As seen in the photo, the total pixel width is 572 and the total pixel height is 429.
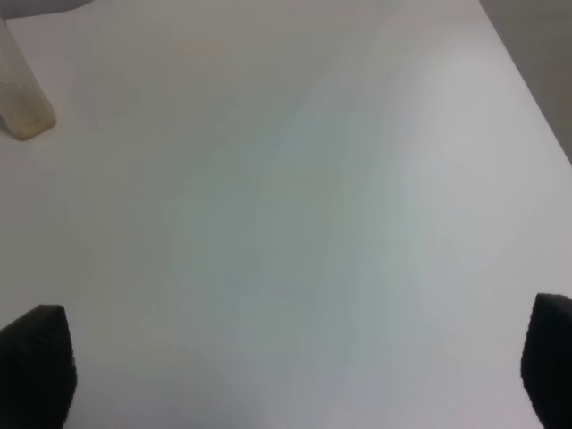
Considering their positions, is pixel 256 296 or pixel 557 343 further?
pixel 256 296

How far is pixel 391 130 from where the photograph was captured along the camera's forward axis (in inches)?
18.93

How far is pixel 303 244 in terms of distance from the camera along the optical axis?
404 millimetres

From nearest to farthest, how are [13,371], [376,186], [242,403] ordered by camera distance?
1. [13,371]
2. [242,403]
3. [376,186]

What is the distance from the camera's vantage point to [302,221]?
417mm

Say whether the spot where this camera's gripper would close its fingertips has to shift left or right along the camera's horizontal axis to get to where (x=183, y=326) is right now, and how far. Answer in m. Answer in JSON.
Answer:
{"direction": "left", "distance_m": 0.071}

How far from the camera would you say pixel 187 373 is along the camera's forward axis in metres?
0.34

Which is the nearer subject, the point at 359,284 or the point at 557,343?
the point at 557,343

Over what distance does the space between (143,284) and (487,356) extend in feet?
0.77

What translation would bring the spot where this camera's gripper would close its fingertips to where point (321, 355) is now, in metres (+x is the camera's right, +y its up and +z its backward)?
(0.019, -0.060, -0.229)

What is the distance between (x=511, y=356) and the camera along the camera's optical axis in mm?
354

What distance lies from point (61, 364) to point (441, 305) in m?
0.30

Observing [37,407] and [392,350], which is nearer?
[37,407]

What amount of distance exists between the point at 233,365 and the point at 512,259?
0.21 m

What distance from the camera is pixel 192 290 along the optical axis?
37.7 cm

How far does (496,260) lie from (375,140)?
0.14 m

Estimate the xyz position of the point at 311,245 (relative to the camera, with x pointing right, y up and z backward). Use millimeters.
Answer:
(17, -22, -403)

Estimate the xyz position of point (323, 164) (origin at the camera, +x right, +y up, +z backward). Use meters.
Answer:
(0.029, 0.042, -0.454)

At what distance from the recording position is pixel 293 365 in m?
0.34

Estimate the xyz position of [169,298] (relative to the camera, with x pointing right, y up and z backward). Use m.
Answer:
(-0.081, -0.057, -0.373)

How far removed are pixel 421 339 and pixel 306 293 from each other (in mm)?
82

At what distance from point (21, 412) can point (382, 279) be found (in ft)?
1.02

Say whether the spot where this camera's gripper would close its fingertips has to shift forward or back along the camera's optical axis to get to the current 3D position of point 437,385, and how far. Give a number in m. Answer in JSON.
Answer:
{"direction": "forward", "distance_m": 0.220}

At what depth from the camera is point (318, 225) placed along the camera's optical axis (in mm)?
415

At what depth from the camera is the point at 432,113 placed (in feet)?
1.63

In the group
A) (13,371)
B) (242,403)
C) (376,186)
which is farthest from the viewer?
(376,186)

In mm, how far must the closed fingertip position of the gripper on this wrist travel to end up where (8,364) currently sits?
57
